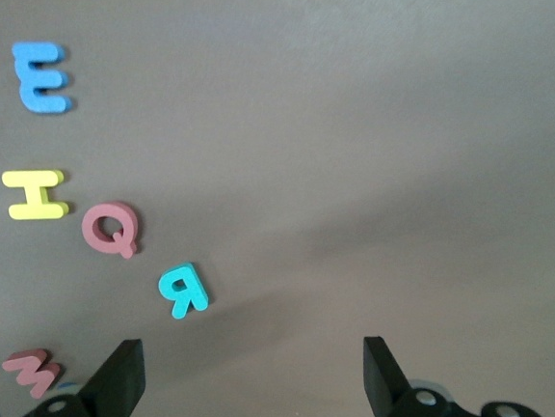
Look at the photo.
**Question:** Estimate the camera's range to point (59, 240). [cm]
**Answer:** roughly 23.7 centimeters

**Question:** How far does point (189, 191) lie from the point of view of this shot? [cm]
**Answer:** roughly 23.5 centimeters

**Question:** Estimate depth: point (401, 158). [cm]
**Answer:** roughly 24.0 centimeters

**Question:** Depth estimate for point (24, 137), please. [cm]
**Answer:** roughly 21.9 centimeters

